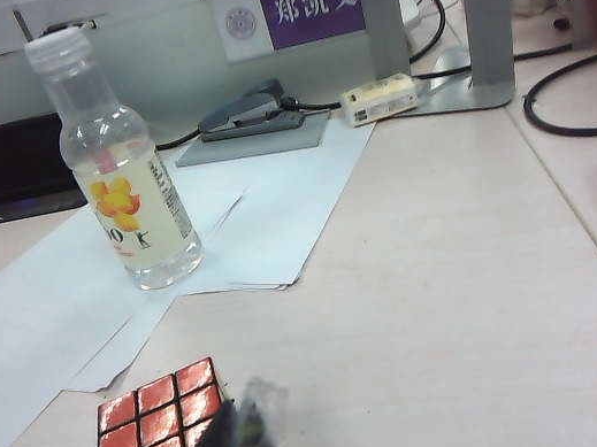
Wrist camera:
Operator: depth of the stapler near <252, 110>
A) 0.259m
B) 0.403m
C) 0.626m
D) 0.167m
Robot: C)
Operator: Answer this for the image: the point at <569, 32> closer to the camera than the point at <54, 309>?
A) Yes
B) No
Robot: B)
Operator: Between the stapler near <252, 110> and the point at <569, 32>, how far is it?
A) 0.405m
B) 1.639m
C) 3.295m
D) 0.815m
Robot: A)
